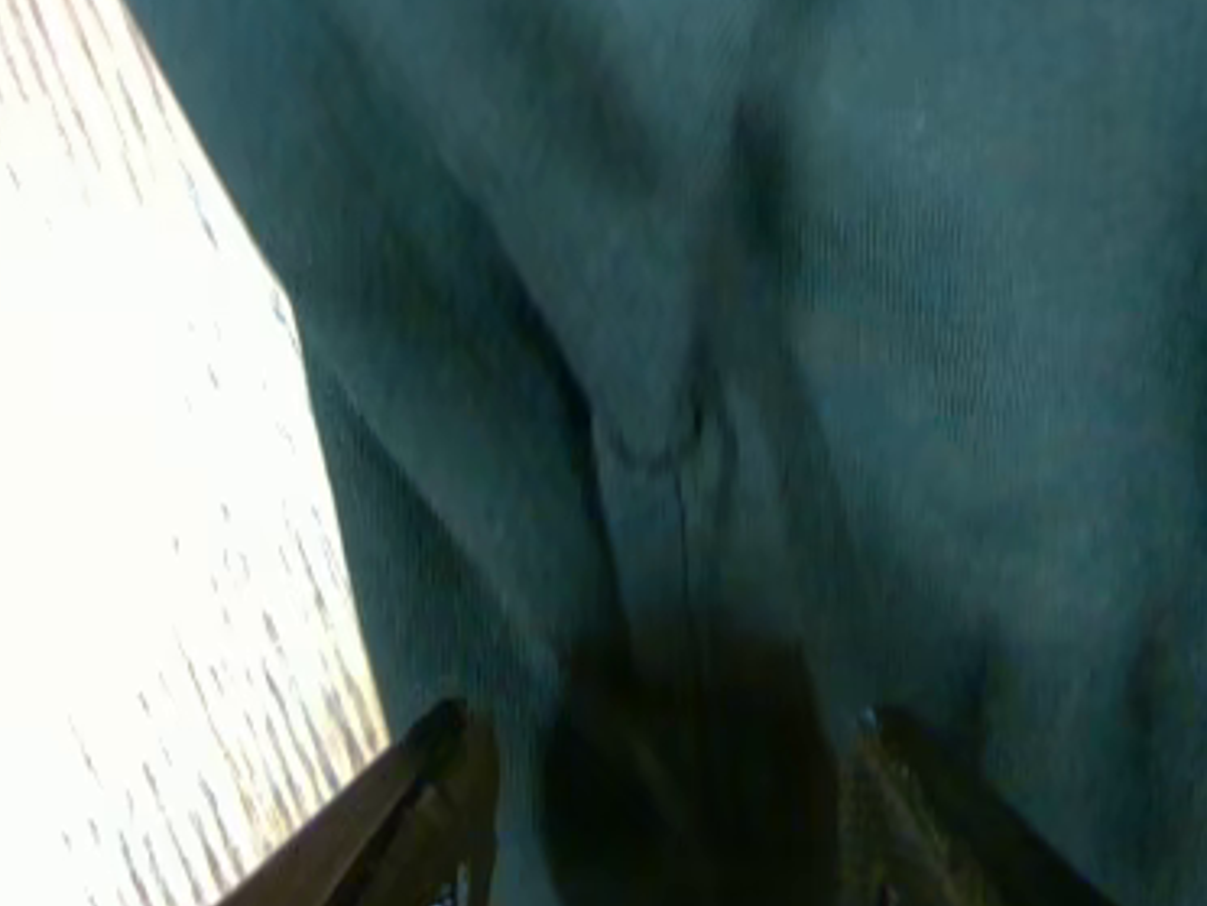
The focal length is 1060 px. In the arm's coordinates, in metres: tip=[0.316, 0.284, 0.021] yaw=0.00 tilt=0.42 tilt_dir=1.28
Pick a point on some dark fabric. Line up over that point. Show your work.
Dark fabric: pixel (958, 209)
Going straight down, the gripper lands at: (641, 687)
Error right in the image ~ 0.036 m
Error up in the image ~ 0.053 m
Image right, in the arm's axes = (cos(yaw), sin(yaw)) = (cos(0.00), sin(0.00)) = (1.000, 0.000)
Image up, in the arm's axes = (-sin(yaw), cos(yaw)) = (0.000, 1.000)
Move = error right * image right + error up * image up = 0.036 * (1.000, 0.000) + 0.053 * (0.000, 1.000) = (0.036, 0.053) m
New position = tip + move = (0.316, 0.284) + (0.036, 0.053) = (0.352, 0.337) m
Length of the move = sqrt(0.036**2 + 0.053**2) = 0.064 m
Lined up before moving (within 0.02 m)? 0.064 >= 0.02, so no
